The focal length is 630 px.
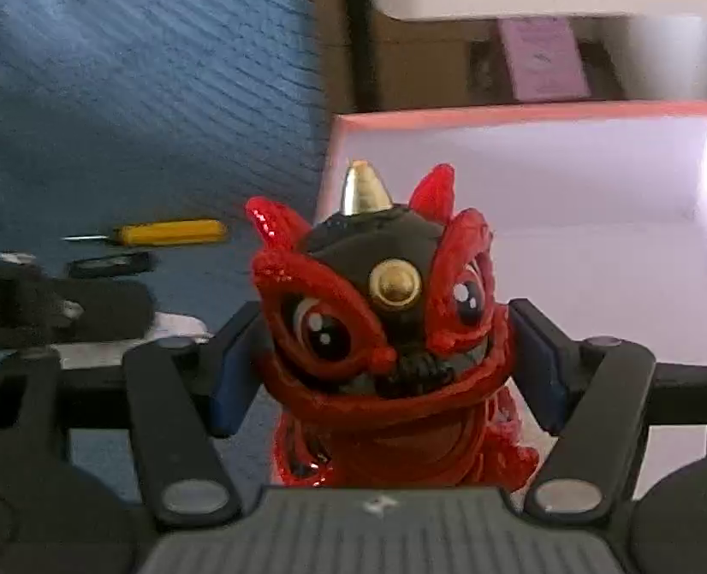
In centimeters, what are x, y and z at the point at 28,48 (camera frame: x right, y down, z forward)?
(-29.7, -20.0, 48.6)

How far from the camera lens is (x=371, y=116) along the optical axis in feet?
1.53

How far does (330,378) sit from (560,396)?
0.125ft

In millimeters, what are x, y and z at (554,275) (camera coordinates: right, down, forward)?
(160, -6, 491)

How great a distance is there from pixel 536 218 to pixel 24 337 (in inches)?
18.08

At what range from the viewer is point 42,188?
566mm

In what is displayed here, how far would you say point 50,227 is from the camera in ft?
1.89

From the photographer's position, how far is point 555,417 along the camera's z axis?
0.09m

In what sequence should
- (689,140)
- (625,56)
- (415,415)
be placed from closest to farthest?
(415,415), (689,140), (625,56)

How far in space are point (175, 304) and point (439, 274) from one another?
0.44 m

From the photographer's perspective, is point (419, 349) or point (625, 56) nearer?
point (419, 349)

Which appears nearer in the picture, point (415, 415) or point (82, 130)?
point (415, 415)

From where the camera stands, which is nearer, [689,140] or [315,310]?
[315,310]

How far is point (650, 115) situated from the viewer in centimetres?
44.7

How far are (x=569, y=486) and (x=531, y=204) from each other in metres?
0.48

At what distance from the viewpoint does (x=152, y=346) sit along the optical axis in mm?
97

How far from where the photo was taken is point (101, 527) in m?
0.06

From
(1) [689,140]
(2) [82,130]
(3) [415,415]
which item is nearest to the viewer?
(3) [415,415]

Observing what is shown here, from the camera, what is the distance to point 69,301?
0.512 feet

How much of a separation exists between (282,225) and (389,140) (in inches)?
14.13

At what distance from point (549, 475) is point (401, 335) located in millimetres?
46

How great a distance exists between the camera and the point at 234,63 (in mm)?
478

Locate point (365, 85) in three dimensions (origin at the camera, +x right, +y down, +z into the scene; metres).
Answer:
(0.009, -0.158, 0.477)
